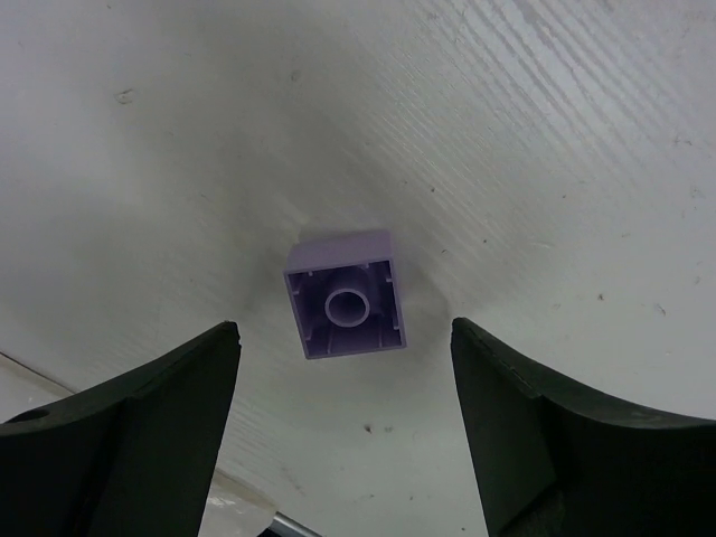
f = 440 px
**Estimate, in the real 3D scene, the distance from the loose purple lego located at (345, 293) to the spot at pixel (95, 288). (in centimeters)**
roughly 8.9 centimeters

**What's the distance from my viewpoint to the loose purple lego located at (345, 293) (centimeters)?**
The depth is 13.7 centimeters.

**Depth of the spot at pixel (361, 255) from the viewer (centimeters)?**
Roughly 12.6 centimeters from the viewpoint.

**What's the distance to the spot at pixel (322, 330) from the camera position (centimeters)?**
About 13.8 centimeters.

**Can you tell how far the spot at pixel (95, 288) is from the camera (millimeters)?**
I'd say 153 millimeters.

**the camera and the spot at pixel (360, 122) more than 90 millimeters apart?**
Yes.

